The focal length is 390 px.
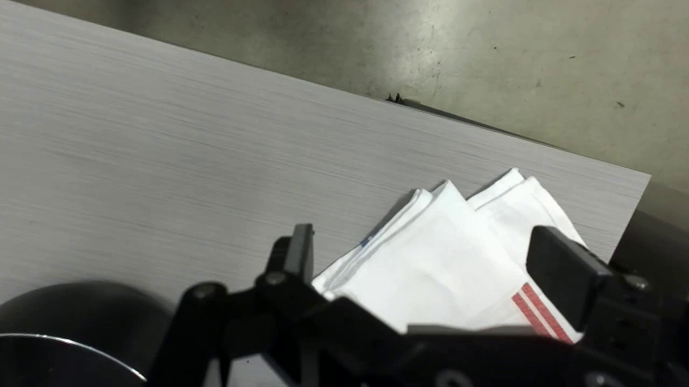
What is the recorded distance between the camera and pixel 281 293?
0.11 m

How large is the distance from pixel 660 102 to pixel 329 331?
1.65 meters

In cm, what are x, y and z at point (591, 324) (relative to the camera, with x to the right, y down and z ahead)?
(5.7, 3.0, 9.2)

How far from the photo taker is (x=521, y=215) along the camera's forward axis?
399mm

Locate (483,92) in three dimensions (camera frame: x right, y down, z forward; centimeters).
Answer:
(44.9, -33.4, 127.7)

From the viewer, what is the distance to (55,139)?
1.187ft

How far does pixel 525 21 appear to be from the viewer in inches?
48.07

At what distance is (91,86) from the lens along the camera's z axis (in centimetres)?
35.1

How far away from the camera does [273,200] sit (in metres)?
0.39

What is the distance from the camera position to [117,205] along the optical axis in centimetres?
38.3

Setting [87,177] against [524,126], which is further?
[524,126]

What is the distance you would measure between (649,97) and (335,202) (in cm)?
140.3

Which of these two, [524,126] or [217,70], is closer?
[217,70]

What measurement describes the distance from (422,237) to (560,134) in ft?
3.82

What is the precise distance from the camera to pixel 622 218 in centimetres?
41.6

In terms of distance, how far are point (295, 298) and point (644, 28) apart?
1582 millimetres

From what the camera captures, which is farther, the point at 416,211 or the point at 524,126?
the point at 524,126

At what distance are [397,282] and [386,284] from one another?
0.039 feet

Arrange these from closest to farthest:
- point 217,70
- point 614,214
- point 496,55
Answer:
point 217,70, point 614,214, point 496,55

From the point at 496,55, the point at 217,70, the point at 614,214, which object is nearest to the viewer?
the point at 217,70

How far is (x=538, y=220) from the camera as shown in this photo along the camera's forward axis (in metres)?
0.40

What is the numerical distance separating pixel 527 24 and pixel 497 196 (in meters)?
1.06

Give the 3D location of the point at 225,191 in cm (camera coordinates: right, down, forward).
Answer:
(-11.6, -0.4, 38.5)
